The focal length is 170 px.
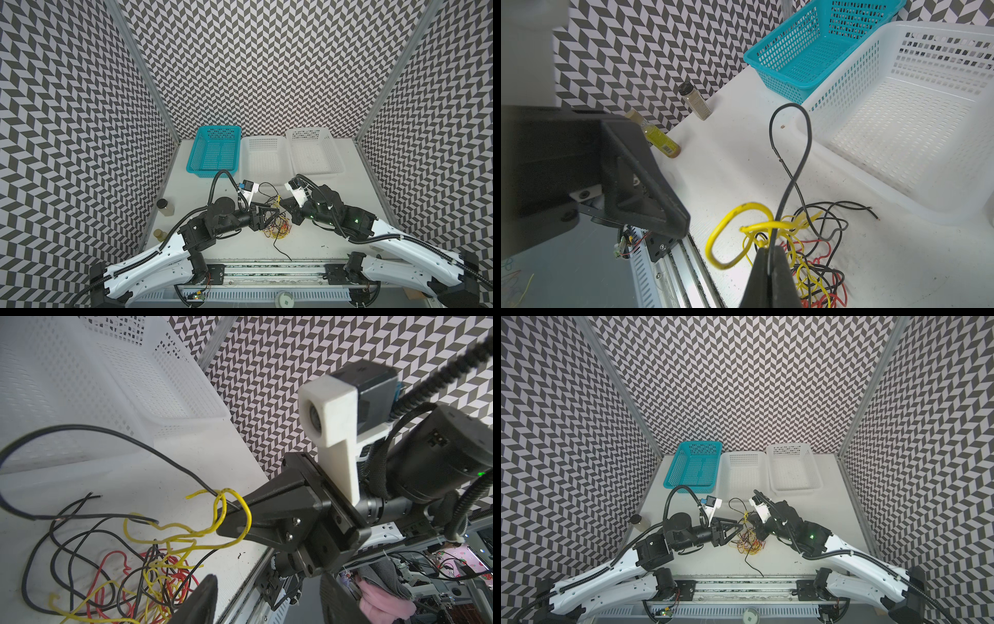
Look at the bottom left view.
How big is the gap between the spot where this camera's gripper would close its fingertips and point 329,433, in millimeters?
90

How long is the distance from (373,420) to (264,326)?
2.374ft

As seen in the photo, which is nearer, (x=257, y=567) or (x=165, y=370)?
(x=257, y=567)

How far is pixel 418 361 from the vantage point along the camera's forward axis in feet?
1.602

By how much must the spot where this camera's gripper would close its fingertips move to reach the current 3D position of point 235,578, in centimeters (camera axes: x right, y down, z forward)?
(-6.5, 15.6, 30.4)

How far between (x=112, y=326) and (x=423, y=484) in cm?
71.8

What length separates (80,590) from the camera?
230 mm

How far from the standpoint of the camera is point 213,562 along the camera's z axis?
1.248 feet

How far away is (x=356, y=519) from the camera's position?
130 mm

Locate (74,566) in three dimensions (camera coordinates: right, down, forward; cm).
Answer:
(-26.2, 10.6, 23.7)

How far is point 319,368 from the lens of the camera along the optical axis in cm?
59.6

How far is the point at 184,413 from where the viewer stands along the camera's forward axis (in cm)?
54.8

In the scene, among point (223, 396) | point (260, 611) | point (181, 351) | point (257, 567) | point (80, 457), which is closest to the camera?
point (260, 611)

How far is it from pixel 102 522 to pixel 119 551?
0.054m

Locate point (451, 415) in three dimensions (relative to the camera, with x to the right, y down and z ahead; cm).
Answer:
(15.1, -5.2, 13.9)

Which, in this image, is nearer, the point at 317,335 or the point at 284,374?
the point at 317,335

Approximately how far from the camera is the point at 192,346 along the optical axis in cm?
69.5

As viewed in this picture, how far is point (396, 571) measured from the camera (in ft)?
2.085

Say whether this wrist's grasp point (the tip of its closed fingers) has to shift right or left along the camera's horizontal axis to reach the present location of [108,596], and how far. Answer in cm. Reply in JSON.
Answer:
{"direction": "left", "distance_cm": 22.2}

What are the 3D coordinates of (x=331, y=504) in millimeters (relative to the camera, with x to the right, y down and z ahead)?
(55, 16, 140)

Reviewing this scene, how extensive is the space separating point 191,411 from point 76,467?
33.0 centimetres

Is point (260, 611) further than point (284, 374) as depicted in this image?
No

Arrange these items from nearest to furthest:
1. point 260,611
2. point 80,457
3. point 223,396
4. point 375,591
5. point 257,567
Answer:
point 260,611
point 80,457
point 257,567
point 375,591
point 223,396

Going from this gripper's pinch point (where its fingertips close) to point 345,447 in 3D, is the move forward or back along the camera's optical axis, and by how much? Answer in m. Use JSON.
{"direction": "forward", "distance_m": 0.023}

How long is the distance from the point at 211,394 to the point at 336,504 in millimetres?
518

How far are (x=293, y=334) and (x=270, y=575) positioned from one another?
0.728 m

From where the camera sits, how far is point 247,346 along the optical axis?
67.8 cm
